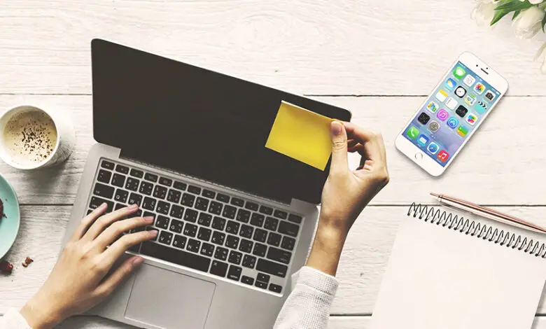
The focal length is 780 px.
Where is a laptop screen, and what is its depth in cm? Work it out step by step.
Location: (199, 123)
Edges: (94, 79), (327, 173)
Size in pixels = √((327 - 94)² + (173 - 79)²) = 251 px
Actual size ≈ 31.3 cm
Depth = focal length × actual size / size in pixels = 780 × 31.3 / 251 = 97.3 cm
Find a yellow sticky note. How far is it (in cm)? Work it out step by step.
Location: (301, 135)
Edges: (276, 117), (329, 155)
Size in pixels = √((329 - 276)² + (155 - 117)²) = 65 px
Actual size ≈ 7.7 cm
Depth = focal length × actual size / size in pixels = 780 × 7.7 / 65 = 92.4 cm
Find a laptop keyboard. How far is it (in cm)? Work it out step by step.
Location: (203, 227)
Edges: (94, 183), (289, 260)
Size in pixels = √((289 - 94)² + (260 - 183)²) = 210 px
Actual size ≈ 26.9 cm
Depth = focal length × actual size / size in pixels = 780 × 26.9 / 210 = 99.9 cm
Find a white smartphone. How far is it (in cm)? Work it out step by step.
Location: (451, 114)
Edges: (414, 162), (488, 66)
Size in pixels = √((488 - 414)² + (162 - 66)²) = 121 px
Actual size ≈ 16.4 cm
Depth = focal length × actual size / size in pixels = 780 × 16.4 / 121 = 105.7 cm
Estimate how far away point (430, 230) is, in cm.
105.5
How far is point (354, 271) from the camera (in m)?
1.057
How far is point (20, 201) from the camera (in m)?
1.055
